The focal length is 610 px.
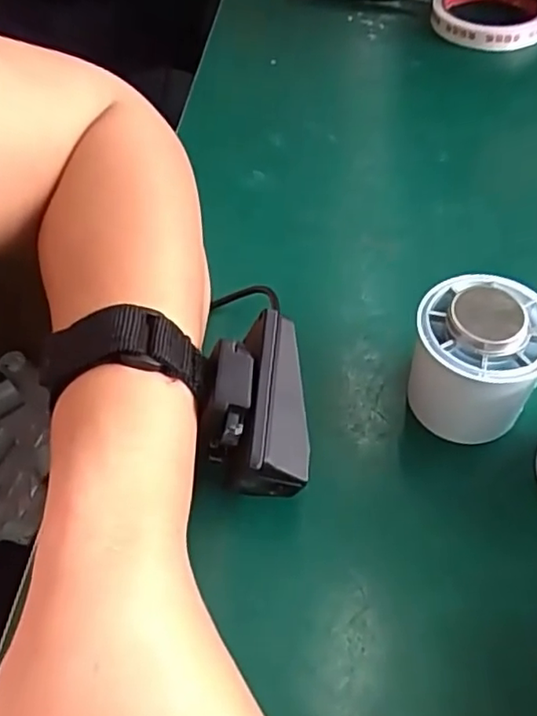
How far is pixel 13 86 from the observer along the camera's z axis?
26.8cm

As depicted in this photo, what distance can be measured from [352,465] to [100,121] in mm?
190

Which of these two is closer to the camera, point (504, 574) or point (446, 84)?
point (504, 574)

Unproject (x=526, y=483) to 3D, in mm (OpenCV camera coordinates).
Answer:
(109, 53, 254)

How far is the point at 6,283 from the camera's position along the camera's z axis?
1.099m

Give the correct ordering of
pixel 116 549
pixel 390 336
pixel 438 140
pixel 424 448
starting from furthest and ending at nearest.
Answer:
1. pixel 438 140
2. pixel 390 336
3. pixel 424 448
4. pixel 116 549

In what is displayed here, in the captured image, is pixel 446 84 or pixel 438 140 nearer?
pixel 438 140

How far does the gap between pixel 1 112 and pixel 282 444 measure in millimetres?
181

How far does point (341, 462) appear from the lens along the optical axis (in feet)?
0.866

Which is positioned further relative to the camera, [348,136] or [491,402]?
[348,136]

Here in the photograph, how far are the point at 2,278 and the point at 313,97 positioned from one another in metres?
0.804

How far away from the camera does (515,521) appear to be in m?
0.247

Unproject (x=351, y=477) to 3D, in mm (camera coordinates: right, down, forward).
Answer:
(36, 51, 261)

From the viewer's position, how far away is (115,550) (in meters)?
0.170

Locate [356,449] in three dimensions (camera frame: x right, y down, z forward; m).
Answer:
(0.039, 0.040, 0.268)

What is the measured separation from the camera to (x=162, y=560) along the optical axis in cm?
17.6

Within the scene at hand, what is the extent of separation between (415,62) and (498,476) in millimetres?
352

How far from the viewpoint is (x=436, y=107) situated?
1.389ft

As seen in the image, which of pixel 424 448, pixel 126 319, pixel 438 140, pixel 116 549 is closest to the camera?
pixel 116 549

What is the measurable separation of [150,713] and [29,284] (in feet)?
3.446

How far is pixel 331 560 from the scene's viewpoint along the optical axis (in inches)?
9.50

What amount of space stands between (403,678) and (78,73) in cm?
29.5

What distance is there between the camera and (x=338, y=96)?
1.479 feet
